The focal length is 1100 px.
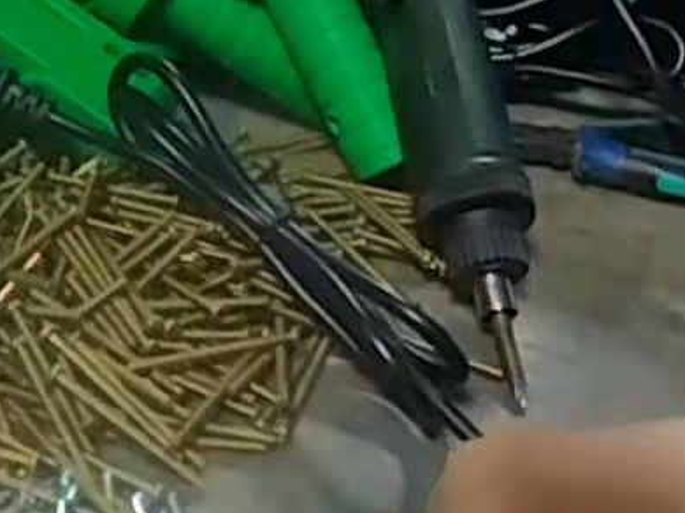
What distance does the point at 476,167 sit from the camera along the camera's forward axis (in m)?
0.393

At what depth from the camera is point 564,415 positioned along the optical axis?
1.216 ft

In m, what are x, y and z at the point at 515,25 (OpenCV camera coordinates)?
(0.081, -0.108, 0.519)

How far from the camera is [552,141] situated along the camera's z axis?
493mm

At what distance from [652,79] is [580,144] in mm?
60

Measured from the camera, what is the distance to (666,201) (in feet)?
1.576

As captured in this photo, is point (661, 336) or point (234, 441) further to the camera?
point (661, 336)

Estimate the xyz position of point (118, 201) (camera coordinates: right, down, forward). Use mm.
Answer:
(-79, -19, 386)

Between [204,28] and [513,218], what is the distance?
0.522ft

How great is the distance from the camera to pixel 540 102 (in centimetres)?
54.8

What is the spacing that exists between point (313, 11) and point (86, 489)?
21.9cm

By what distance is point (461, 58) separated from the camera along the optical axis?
41.6 cm

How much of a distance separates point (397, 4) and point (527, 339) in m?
0.135

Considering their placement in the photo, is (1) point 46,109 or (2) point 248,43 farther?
(2) point 248,43

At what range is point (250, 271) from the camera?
373 mm

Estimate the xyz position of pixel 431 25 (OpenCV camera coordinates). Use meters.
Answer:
(0.034, -0.088, 0.419)

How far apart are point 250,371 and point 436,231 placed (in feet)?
0.303

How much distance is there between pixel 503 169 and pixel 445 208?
24 millimetres

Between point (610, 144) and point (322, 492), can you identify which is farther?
point (610, 144)

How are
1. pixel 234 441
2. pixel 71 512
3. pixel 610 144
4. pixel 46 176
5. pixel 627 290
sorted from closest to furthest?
1. pixel 71 512
2. pixel 234 441
3. pixel 46 176
4. pixel 627 290
5. pixel 610 144

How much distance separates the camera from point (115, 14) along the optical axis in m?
0.442

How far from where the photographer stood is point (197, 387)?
1.147 feet

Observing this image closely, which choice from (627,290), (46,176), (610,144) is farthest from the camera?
(610,144)
